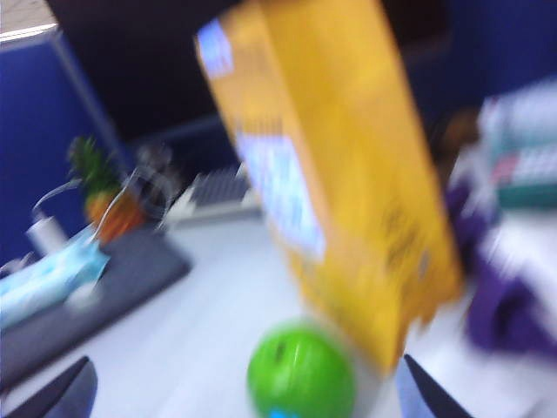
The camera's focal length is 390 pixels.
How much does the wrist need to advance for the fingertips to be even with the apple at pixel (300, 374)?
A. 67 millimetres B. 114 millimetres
B. 114 millimetres

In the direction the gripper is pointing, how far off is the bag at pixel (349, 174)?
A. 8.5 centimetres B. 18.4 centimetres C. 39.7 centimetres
B. 18.4 centimetres

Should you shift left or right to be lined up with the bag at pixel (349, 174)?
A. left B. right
B. right

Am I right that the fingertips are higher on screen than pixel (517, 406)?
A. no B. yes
B. yes

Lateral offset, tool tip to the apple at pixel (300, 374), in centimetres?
right 1.9 centimetres

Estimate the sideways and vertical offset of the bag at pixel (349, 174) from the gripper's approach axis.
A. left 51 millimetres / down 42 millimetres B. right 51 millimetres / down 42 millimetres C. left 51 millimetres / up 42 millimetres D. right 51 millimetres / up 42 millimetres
B. right 51 millimetres / down 42 millimetres

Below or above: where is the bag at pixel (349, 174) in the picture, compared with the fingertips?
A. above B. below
A. above

